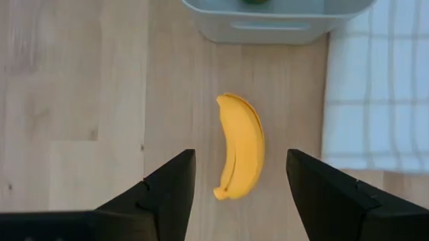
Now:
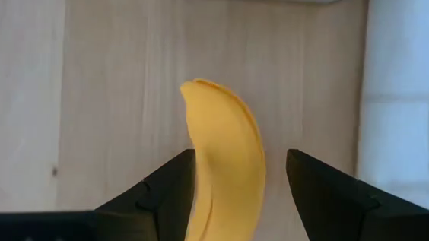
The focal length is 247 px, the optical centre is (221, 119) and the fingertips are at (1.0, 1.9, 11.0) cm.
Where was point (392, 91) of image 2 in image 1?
[342, 99]
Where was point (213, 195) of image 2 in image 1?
[235, 158]
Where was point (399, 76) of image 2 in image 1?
[345, 90]
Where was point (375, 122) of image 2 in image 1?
[332, 117]
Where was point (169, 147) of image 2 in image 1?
[208, 133]
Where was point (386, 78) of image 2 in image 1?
[339, 91]
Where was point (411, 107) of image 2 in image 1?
[353, 108]
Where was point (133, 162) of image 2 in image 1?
[187, 143]
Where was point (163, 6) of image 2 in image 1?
[203, 49]
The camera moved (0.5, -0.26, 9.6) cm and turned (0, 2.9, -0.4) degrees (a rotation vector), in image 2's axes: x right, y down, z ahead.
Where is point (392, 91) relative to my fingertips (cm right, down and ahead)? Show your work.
Same point in image 1: (342, 99)
Lens distortion: small
With the camera's turn undone = (342, 99) rotated by (0, -2.9, 0.4) degrees = (327, 100)
Parallax in x = 327 - 392 = -65 px
Pixels from centre = 327 - 221 = 106 px
Depth = (focal length * move right - pixels from centre * move ahead) / parallax = (247 * 0.5 - 106 * 9.6) / (-65) = (123.5 - 1017.6) / (-65) = -894.1 / (-65) = 13.8 cm
Right of the camera: about 9.7 cm
Down from the camera: about -1.6 cm
Offset = (right, down, depth) - fingertips = (9.7, -1.6, 13.8) - (1.0, 1.9, 11.0) = (8.7, -3.5, 2.8) cm
Would closing now pinch that exact spot? no
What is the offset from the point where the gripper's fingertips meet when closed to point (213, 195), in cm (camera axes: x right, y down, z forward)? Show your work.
Same point in image 1: (235, 158)
Lens distortion: small
With the camera's turn undone = (235, 158) rotated by (0, -2.9, 0.4) degrees = (222, 158)
Parallax in y = 158 - 195 = -37 px
Pixels from centre = 158 - 119 = 39 px
Depth = (focal length * move down - pixels from centre * move ahead) / parallax = (247 * (-0.26) - 39 * 9.6) / (-37) = (-64.22 - 374.4) / (-37) = -438.62 / (-37) = 11.9 cm
Right of the camera = (x - centre x) * depth / focal length = (213 - 221) * 11.9 / 247 = -0.4 cm
Down from the camera = (y - centre y) * depth / focal length = (195 - 119) * 11.9 / 247 = 3.7 cm
Offset = (right, down, depth) - fingertips = (-0.4, 3.7, 11.9) - (1.0, 1.9, 11.0) = (-1.4, 1.8, 0.9) cm
Would closing now pinch that exact spot? no
